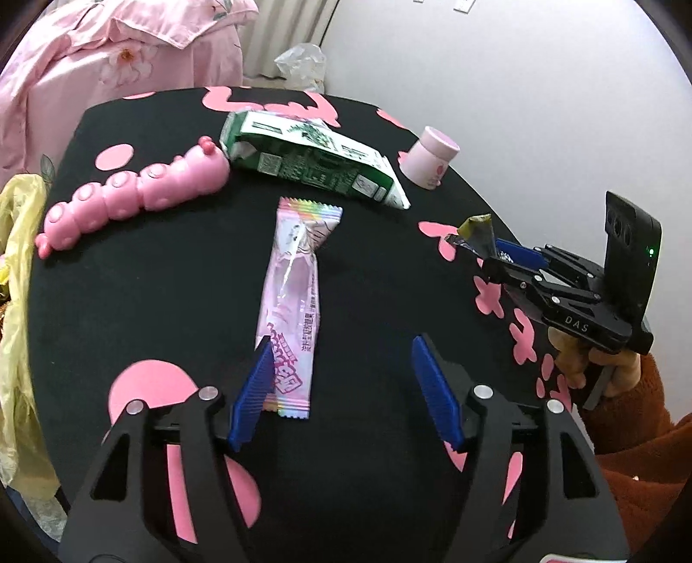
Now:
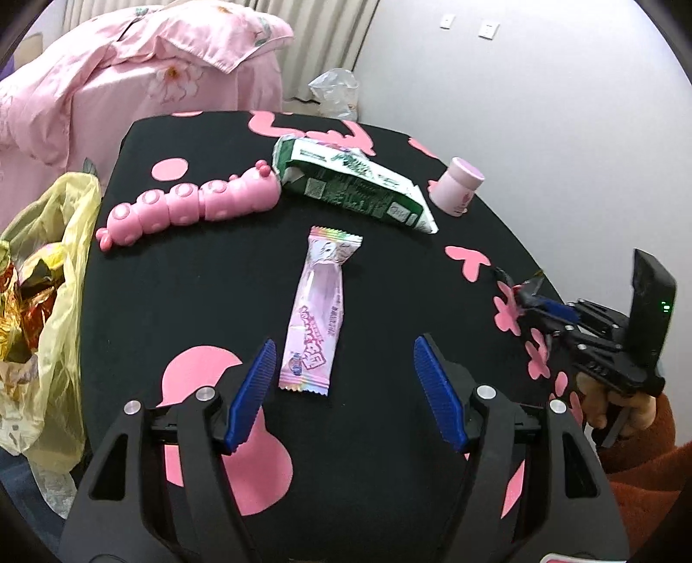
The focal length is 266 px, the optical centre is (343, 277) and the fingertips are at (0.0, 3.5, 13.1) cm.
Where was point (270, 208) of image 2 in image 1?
[218, 190]
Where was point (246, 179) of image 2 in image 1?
[189, 158]
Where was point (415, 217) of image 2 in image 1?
[384, 191]
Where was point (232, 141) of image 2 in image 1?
[184, 120]
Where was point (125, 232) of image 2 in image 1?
[61, 235]
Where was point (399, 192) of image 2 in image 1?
[366, 164]
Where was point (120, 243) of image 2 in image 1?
[57, 248]
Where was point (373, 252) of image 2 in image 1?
[342, 234]
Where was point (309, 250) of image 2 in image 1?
[276, 234]
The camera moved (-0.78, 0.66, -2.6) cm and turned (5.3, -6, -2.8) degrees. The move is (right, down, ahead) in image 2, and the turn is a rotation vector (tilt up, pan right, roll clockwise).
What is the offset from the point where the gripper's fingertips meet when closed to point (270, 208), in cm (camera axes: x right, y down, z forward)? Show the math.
Match in image 1: (218, 190)
Lens distortion: too large to triangulate
Depth by eye ≈ 19.7 cm
Right of the camera ≈ -5.7 cm
Down from the camera ≈ -5.3 cm
Offset = (right, down, depth) − fingertips = (-5.7, -5.3, 19.7) − (0.0, 3.5, 13.1) = (-5.7, -8.8, 6.6) cm
Is that point where the fingertips would close? no
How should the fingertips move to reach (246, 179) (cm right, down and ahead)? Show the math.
Match in image 1: (189, 158)
Lens distortion: too large to triangulate
Depth by eye ≈ 17.8 cm
Right of the camera ≈ -7.1 cm
Down from the camera ≈ -7.2 cm
Offset = (right, down, depth) − fingertips = (-7.1, -7.2, 17.8) − (0.0, 3.5, 13.1) = (-7.1, -10.7, 4.7) cm
Is that point where the fingertips would close? no
